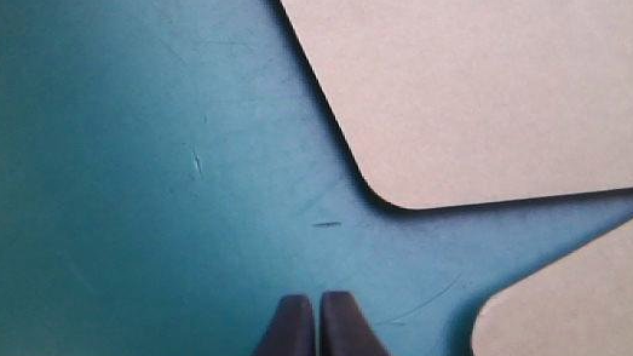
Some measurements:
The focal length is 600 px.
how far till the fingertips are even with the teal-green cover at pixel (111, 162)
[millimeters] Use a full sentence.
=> The forward distance from the fingertips along the tool axis to the teal-green cover at pixel (111, 162) is 102mm.
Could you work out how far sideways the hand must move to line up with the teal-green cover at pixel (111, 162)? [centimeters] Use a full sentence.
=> The off-center distance of the teal-green cover at pixel (111, 162) from the gripper centerline is 7.2cm left.
